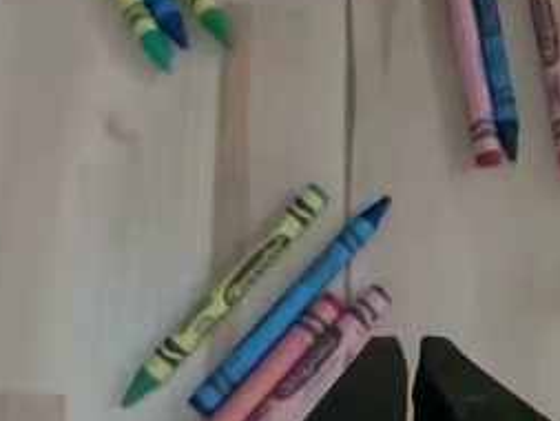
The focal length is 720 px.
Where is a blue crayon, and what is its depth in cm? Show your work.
Pixel: (220, 382)
Edge pixels: (197, 410), (388, 198)
Size in pixels = √((388 - 197)² + (410 - 198)²) = 285 px
Real size ≈ 9.1 cm
Distance from the camera = focal length · real size / size in pixels = 720 · 9.1 / 285 = 23.0 cm
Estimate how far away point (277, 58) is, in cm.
25.0
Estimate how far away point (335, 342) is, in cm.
22.8
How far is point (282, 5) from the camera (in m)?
0.254
